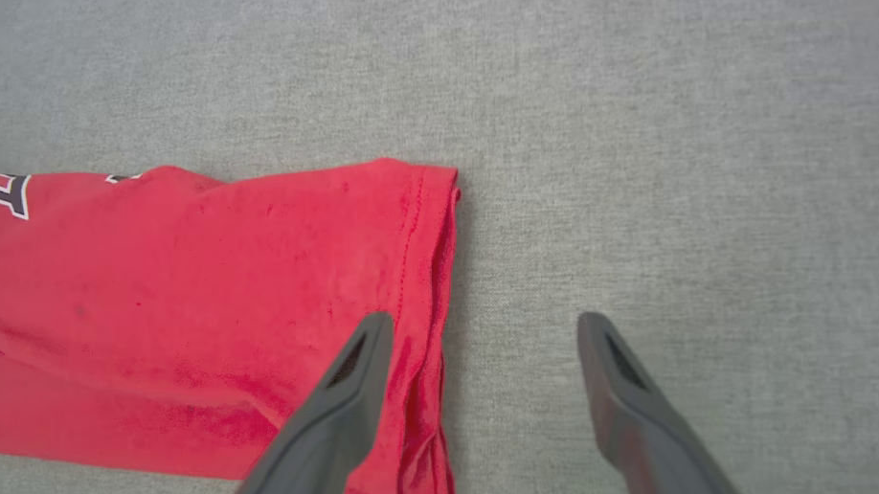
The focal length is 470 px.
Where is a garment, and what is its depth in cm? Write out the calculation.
Location: (183, 312)
Edges: (158, 472), (163, 166)
Apparent size = √((163 − 158)² + (472 − 166)²) = 306 px
Real size ≈ 13.5 cm
Distance = focal length × real size / apparent size = 470 × 13.5 / 306 = 20.7 cm
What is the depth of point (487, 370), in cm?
17.6
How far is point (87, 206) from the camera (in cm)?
21.2
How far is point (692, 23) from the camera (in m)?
0.18
